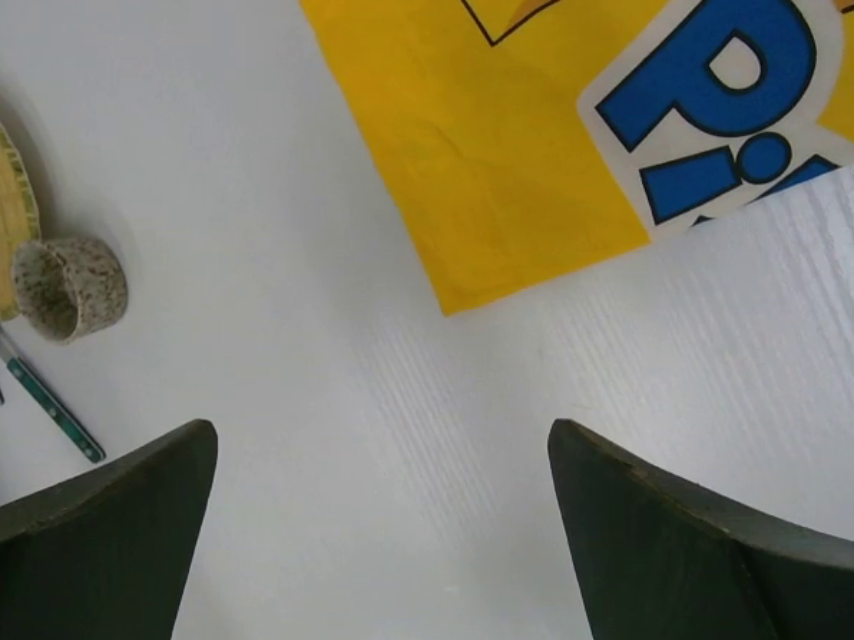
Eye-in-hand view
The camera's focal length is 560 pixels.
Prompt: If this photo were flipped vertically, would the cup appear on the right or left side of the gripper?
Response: Left

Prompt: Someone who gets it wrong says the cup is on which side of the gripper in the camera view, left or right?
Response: Right

